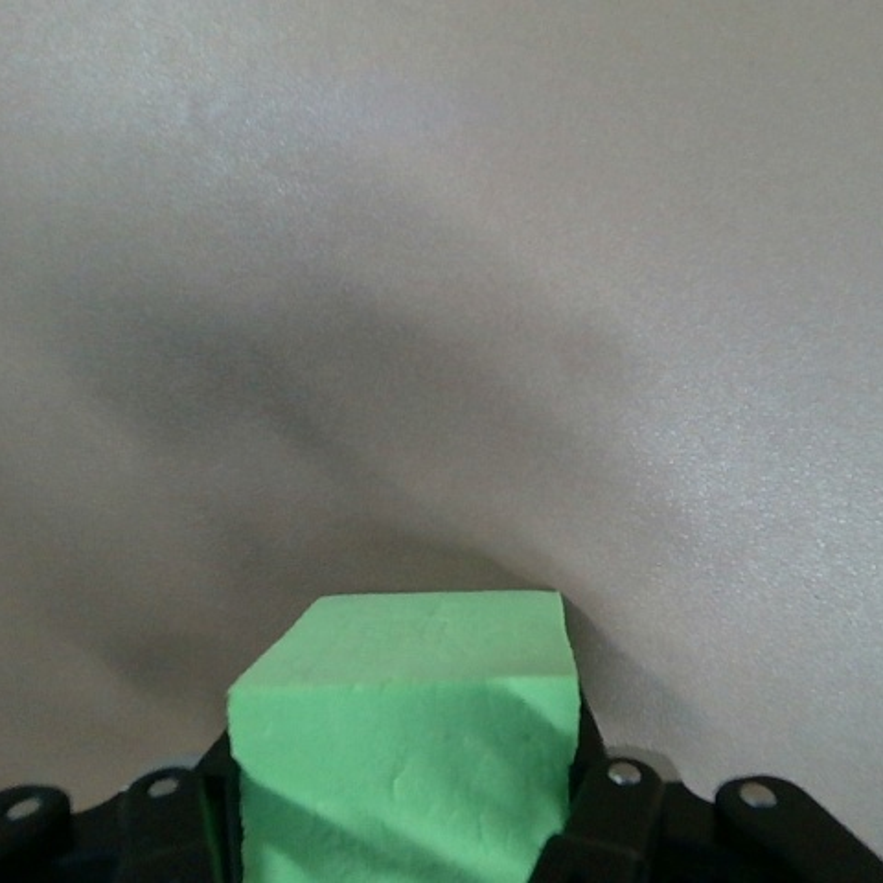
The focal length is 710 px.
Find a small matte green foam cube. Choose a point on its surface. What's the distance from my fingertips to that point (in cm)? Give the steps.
Where the fingertips would meet: at (421, 703), depth ≈ 16.4 cm
Small matte green foam cube: at (403, 727), depth ≈ 11.8 cm
Ahead = object depth − fingertip depth = 11.8 − 16.4 = -4.6 cm
Right of the fingertips ≈ 0.0 cm
Down from the fingertips ≈ -1.3 cm
Distance = √(ahead² + right² + down²) = √((-4.6)² + 0.0² + (-1.3)²) = 4.8 cm
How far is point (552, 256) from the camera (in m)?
0.166
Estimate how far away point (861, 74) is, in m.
0.157
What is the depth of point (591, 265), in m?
0.165
